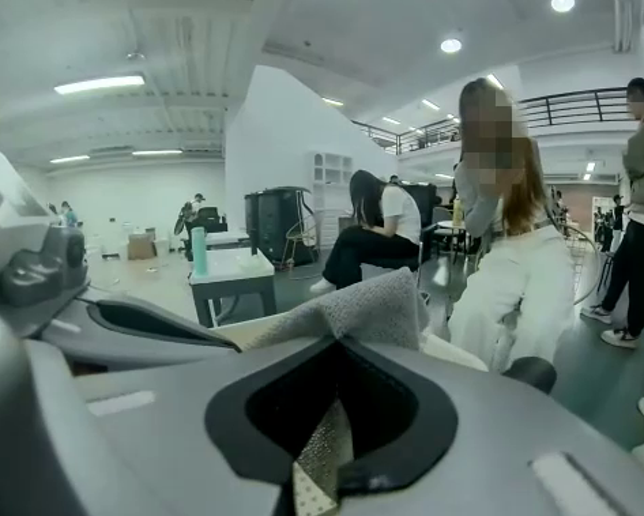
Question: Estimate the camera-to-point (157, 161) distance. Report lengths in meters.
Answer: Somewhere near 3.92 m.

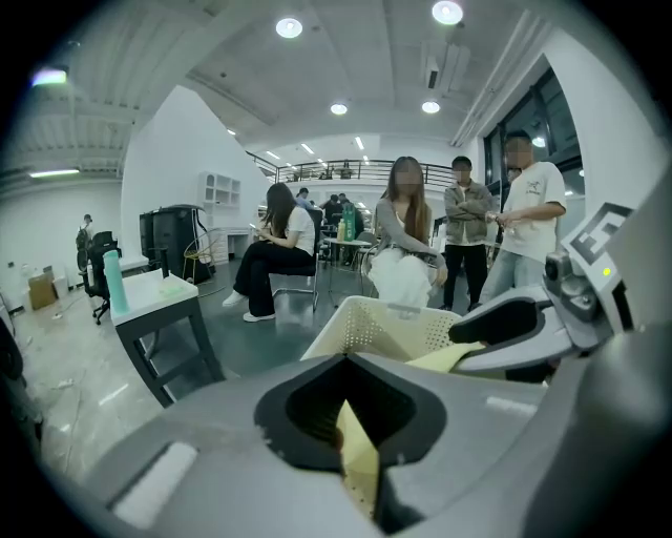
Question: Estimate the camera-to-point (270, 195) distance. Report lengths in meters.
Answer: Somewhere near 1.13 m.

